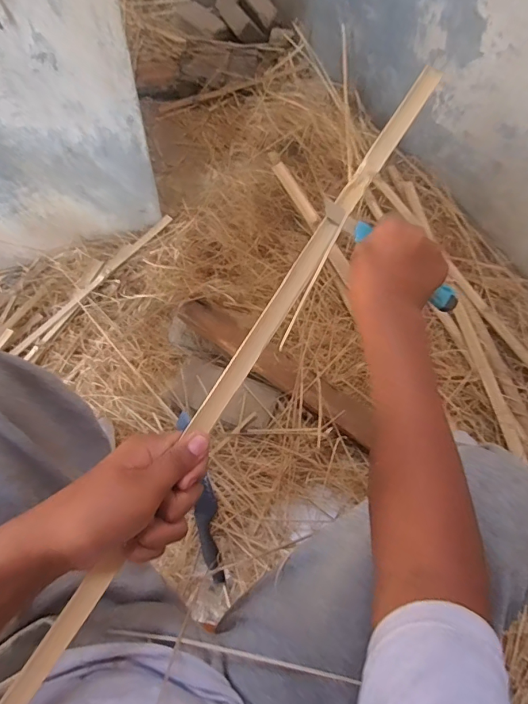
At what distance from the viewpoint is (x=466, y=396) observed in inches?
36.13

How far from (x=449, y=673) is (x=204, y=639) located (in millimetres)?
239

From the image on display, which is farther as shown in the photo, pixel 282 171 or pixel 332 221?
pixel 282 171

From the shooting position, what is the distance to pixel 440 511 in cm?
32.8

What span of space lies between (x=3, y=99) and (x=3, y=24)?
109mm

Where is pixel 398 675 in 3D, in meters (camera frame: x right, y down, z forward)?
(0.076, 0.185, 0.250)

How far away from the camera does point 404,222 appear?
40.9 centimetres

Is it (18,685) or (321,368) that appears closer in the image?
(18,685)

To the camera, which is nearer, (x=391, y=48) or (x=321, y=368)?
(x=321, y=368)

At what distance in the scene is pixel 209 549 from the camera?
75.5 cm

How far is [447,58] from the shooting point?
983 mm

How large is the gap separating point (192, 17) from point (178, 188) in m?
0.80

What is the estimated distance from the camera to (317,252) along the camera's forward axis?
1.325 feet

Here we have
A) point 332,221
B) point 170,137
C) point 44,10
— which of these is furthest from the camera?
point 170,137

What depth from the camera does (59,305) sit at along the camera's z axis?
3.184 feet

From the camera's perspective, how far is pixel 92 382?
88.1cm

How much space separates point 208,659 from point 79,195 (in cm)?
87.6

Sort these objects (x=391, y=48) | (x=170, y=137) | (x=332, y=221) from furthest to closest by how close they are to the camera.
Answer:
(x=170, y=137) > (x=391, y=48) > (x=332, y=221)

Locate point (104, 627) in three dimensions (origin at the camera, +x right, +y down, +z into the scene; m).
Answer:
(-0.145, 0.250, 0.386)

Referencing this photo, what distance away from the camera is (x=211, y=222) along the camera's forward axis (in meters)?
1.05

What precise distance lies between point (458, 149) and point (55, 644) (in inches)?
46.52

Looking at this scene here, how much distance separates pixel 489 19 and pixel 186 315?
32.23 inches

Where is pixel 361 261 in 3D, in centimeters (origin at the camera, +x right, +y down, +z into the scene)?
(9.1, -8.5, 41.9)
